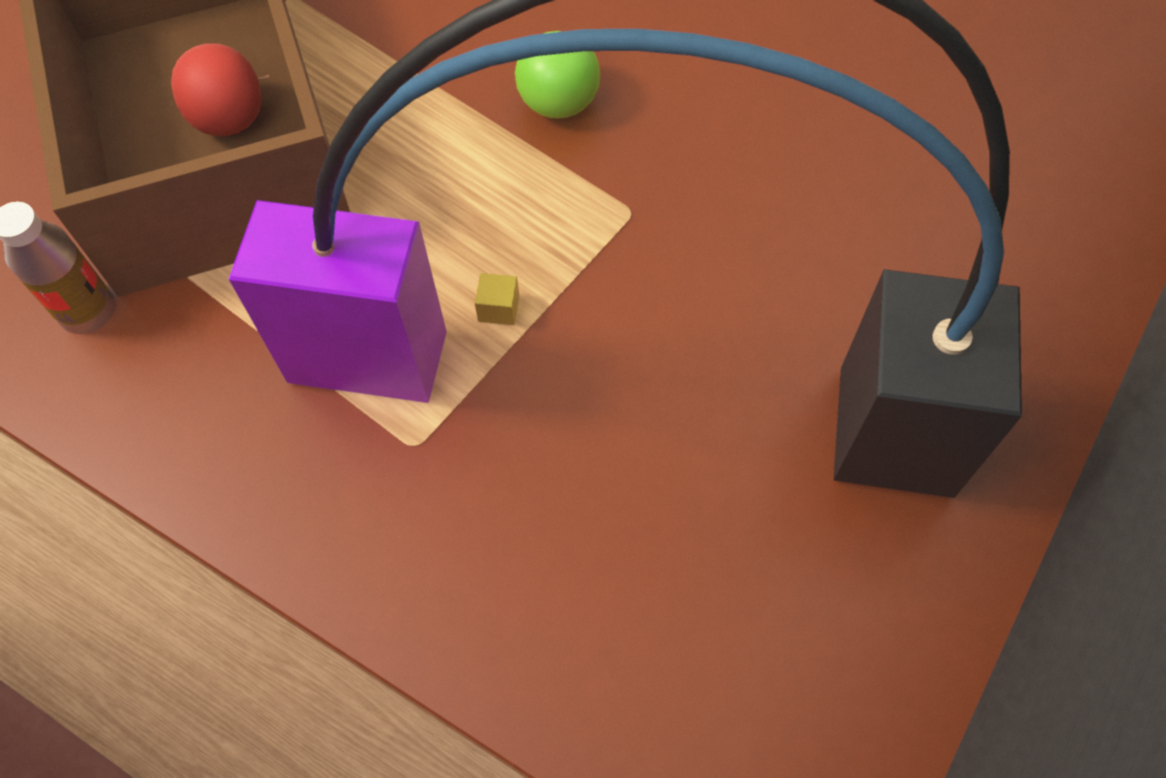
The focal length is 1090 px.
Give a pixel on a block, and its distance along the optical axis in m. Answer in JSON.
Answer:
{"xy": [496, 299], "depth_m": 0.852}

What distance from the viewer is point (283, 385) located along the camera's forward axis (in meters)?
0.86

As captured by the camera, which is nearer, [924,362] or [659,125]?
[924,362]

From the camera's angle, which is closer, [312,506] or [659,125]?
[312,506]

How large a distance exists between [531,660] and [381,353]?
0.790 feet

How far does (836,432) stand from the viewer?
2.712 feet

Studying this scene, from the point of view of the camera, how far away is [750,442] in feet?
2.72

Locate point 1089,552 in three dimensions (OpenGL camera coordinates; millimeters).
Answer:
(310, -100, -667)

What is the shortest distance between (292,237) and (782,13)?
0.55m

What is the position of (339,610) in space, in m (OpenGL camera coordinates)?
(-0.173, -0.158, -0.775)

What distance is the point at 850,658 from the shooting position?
29.76 inches

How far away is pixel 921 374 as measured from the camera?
0.69 meters

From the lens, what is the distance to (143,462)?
0.83 m

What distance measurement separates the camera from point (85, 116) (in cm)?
93.0

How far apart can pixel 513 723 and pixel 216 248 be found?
1.461 ft

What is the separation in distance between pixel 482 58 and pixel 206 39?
537 mm

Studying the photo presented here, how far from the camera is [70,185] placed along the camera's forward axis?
81.2cm

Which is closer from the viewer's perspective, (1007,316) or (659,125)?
(1007,316)
